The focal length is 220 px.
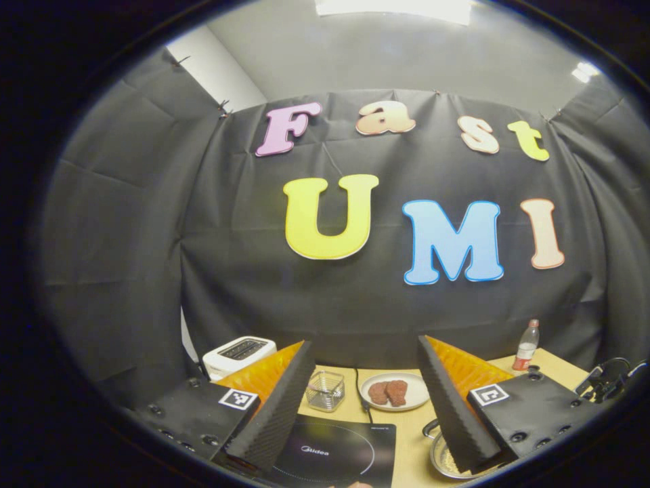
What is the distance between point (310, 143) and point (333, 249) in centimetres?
54.3

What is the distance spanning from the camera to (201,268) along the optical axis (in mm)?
845

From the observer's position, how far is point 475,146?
680mm

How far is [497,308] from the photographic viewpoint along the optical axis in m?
0.554

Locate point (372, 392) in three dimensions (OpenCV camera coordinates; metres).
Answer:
(0.116, 0.497, 0.484)

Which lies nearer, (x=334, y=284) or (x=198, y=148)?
(x=334, y=284)

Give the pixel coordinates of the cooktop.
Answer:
(338, 454)

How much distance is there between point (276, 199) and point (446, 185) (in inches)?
26.02

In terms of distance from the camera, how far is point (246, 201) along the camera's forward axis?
0.864 m

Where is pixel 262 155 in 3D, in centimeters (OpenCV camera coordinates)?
(-30.5, -46.1, 90.6)

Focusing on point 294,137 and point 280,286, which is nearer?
point 280,286

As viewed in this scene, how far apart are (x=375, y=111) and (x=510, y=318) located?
1167mm

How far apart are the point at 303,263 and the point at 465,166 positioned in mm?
766

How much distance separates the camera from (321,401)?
1.392ft

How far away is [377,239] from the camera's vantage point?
0.716 meters

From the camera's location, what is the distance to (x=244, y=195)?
87.4 cm

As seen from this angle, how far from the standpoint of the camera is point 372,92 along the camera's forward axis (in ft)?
2.812
